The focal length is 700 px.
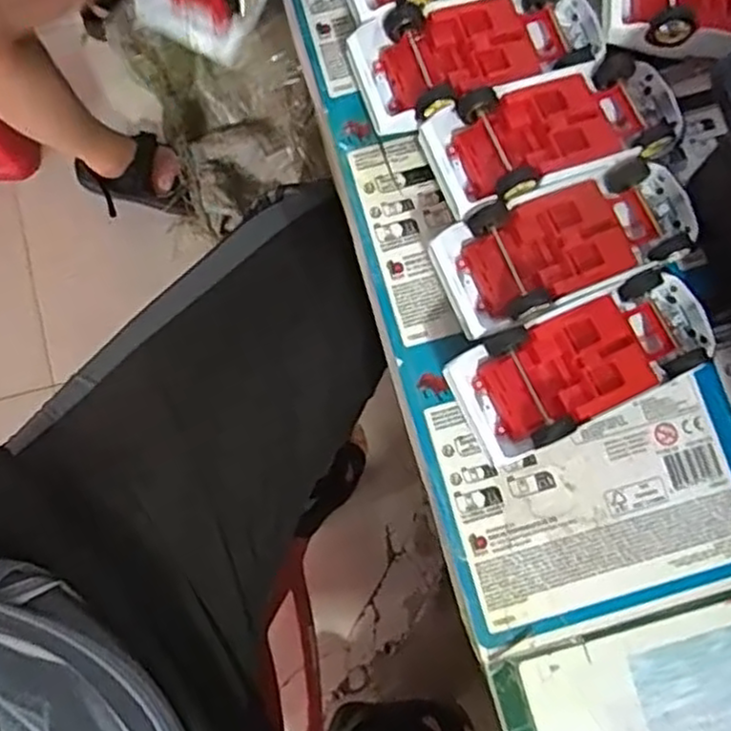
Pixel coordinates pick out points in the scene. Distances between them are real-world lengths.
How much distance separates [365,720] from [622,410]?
681 millimetres

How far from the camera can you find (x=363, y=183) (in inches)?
14.49

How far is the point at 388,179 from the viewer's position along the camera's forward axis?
1.211 feet

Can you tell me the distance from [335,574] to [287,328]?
0.642 meters

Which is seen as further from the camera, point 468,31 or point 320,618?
point 320,618

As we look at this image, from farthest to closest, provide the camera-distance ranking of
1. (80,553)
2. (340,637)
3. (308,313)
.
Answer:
1. (340,637)
2. (308,313)
3. (80,553)

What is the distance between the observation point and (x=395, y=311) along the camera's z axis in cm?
35.5

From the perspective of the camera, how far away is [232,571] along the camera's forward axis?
457mm

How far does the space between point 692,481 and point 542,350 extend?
3.95 inches

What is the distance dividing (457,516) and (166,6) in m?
0.283

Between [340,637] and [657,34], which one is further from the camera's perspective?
[340,637]

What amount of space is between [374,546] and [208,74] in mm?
733

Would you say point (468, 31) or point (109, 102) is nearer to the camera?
point (468, 31)

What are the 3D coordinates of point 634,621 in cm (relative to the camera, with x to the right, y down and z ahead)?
(12.5, 11.9, 32.6)

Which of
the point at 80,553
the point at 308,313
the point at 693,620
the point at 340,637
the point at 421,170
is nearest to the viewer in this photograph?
the point at 693,620

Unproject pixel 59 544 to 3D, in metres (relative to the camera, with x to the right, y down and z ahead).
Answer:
(-0.188, 0.110, 0.431)

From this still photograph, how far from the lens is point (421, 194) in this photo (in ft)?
1.203

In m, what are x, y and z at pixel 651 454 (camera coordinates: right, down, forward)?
(0.138, 0.043, 0.339)

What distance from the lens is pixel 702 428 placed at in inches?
13.47

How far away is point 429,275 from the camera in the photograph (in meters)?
0.357

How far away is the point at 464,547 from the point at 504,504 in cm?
2.8

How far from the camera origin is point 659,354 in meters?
0.333

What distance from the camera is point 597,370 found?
12.52 inches
